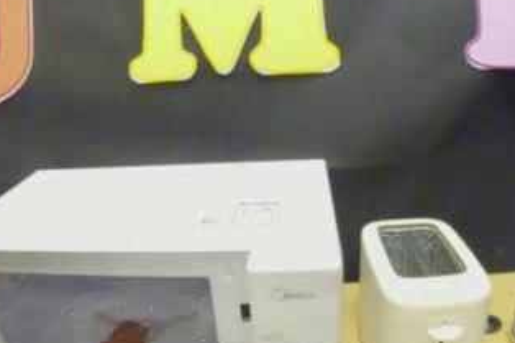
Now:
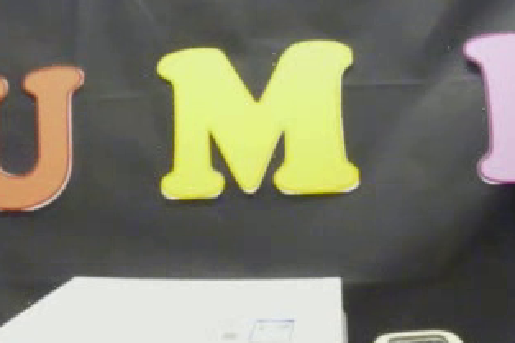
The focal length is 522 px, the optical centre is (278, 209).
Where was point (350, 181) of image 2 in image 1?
[330, 61]
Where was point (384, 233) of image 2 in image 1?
[368, 115]
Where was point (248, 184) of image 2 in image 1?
[222, 65]
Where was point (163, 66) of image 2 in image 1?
out of view
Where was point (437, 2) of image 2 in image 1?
out of view
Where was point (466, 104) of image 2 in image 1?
out of view
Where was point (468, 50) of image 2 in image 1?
out of view
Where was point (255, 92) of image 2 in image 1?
out of view
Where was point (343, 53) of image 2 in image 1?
out of view
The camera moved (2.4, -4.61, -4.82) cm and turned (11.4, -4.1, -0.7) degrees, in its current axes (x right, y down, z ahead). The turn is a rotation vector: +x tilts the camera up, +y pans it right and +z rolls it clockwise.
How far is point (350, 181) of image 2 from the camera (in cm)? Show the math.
Same point in image 1: (330, 61)
Lens distortion: too large to triangulate
Depth ≈ 92.9 cm
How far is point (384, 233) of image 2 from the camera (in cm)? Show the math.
Same point in image 1: (368, 115)
Lens distortion: too large to triangulate
Depth ≈ 92.1 cm
